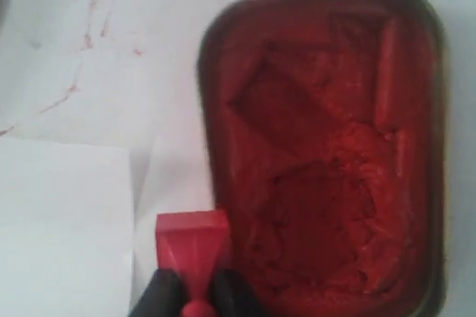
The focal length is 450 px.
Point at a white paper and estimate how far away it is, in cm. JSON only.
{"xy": [9, 238], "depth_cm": 20.0}
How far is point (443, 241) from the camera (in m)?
0.174
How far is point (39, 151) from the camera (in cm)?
19.0
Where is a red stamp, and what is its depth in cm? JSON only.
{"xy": [191, 240], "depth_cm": 11.3}
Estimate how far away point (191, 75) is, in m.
0.177
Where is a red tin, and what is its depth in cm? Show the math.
Location: (319, 175)
Opposite edges: (211, 173), (443, 173)
Size in the image = 443 − 211 = 232 px
True size ≈ 8.5 cm
Depth = focal length × true size ÷ size in the image = 450 × 8.5 ÷ 232 = 16.5 cm
